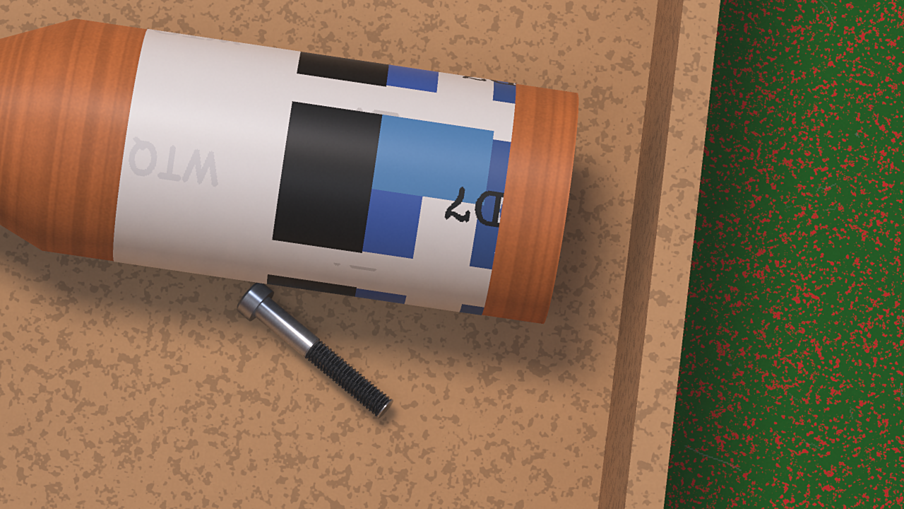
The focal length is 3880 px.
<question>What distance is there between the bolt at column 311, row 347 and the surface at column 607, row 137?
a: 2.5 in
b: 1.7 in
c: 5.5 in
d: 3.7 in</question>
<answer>d</answer>
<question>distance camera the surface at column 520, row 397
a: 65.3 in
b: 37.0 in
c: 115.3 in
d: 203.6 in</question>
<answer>b</answer>
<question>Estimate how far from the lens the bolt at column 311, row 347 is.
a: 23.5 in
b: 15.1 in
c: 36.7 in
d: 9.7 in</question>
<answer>c</answer>
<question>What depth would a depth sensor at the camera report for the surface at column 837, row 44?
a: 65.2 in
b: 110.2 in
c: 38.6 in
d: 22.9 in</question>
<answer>c</answer>
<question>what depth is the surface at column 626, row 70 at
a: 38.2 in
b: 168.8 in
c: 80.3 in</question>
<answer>a</answer>
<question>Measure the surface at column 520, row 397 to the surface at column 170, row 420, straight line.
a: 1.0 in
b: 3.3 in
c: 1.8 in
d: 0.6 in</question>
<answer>b</answer>
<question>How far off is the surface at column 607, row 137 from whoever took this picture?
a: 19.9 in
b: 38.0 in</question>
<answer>b</answer>
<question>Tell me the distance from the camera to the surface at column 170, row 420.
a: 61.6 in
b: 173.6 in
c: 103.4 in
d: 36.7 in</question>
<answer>d</answer>
